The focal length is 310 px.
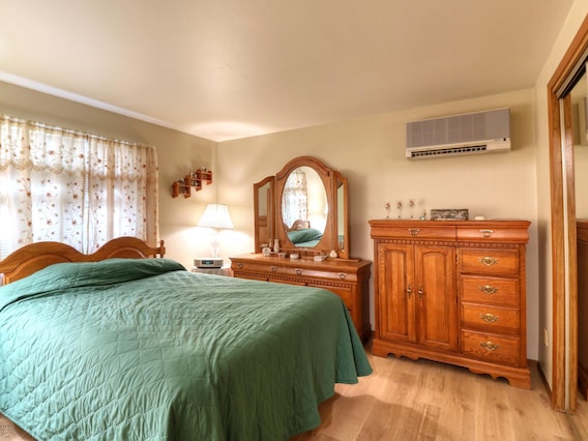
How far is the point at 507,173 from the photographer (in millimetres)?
2918

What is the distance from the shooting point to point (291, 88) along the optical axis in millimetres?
2677

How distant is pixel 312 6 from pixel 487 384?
9.60 feet

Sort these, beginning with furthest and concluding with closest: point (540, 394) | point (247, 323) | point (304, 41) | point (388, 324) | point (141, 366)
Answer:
point (388, 324)
point (540, 394)
point (304, 41)
point (247, 323)
point (141, 366)

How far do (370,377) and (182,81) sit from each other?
286 cm

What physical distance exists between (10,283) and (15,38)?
167cm

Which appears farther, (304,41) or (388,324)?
(388,324)

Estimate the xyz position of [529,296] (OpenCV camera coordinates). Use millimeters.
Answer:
(2082, 675, 2864)

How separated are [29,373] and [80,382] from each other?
490mm

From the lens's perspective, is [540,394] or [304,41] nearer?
[304,41]

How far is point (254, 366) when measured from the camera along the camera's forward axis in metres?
1.36

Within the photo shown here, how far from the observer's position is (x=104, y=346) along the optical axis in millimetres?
1360

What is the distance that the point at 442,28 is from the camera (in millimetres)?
1866

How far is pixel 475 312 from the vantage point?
2618mm

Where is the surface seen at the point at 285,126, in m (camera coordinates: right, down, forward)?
(-0.11, -1.15, 3.83)

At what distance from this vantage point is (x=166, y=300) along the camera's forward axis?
2.03 metres

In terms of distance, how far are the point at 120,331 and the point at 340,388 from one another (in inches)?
67.4

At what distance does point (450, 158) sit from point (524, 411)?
2.12 metres

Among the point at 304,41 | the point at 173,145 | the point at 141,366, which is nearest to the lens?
the point at 141,366

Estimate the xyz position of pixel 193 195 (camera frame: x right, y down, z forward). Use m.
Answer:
(-1.34, -0.34, 4.09)

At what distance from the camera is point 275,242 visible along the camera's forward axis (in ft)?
12.8

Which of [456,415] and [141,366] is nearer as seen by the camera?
[141,366]

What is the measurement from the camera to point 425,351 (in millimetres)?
2806
